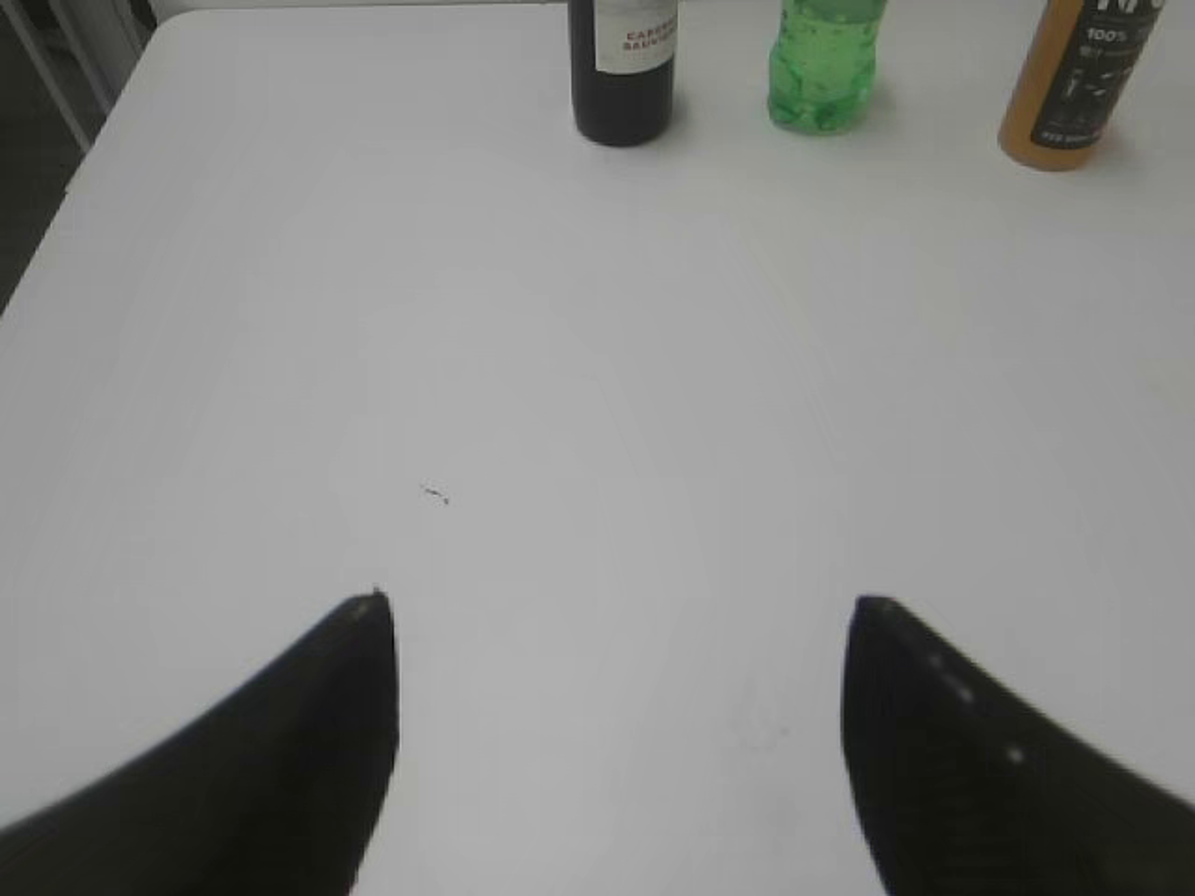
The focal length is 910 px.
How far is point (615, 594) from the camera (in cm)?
34.4
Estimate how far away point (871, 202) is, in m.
0.48
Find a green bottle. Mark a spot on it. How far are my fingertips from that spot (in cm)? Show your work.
Where the fingertips would meet: at (619, 669), depth ≈ 12.0 cm
Green bottle: at (824, 55), depth ≈ 49.0 cm
Forward = object depth - fingertip depth = 49.0 - 12.0 = 37.0 cm
Right of the fingertips ≈ 11.6 cm
Down from the fingertips ≈ -22.7 cm
Total distance = √(forward² + right² + down²) = √(37.0² + 11.6² + (-22.7)²) = 44.9 cm
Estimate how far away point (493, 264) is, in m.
0.46
